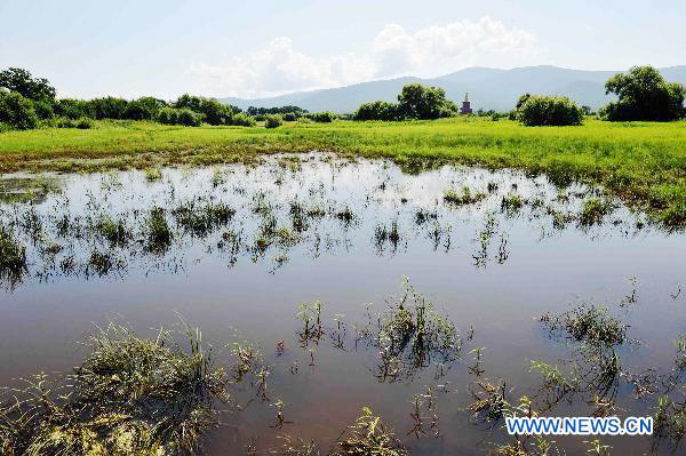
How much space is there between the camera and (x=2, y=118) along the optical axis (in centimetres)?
6706

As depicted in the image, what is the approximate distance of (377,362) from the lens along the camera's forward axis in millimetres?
7289

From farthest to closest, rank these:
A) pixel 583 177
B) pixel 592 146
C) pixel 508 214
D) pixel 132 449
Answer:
pixel 592 146, pixel 583 177, pixel 508 214, pixel 132 449

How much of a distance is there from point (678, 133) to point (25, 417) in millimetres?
49494

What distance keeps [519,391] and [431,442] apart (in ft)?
5.92

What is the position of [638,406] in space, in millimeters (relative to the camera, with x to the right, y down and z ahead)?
(4181, 2523, 6086)

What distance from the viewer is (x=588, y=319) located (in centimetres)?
817

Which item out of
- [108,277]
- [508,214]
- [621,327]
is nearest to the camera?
[621,327]

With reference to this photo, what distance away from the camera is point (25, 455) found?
514 centimetres

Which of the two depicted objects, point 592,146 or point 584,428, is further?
point 592,146

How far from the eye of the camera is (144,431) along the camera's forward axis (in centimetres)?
548

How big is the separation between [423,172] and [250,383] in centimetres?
2327

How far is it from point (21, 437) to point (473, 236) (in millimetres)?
12290

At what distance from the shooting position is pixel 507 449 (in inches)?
209

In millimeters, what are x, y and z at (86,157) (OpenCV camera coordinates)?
(-21500, -5938, 36031)

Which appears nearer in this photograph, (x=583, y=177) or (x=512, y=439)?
(x=512, y=439)

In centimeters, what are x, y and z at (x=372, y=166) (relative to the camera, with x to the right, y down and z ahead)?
(213, -451, 3144)

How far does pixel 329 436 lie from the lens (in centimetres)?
570

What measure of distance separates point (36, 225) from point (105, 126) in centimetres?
7379

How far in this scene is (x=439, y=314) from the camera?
350 inches

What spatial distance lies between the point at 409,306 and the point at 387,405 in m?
3.27

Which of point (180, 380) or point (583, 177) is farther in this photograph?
point (583, 177)

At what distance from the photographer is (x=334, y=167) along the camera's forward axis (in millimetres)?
30859
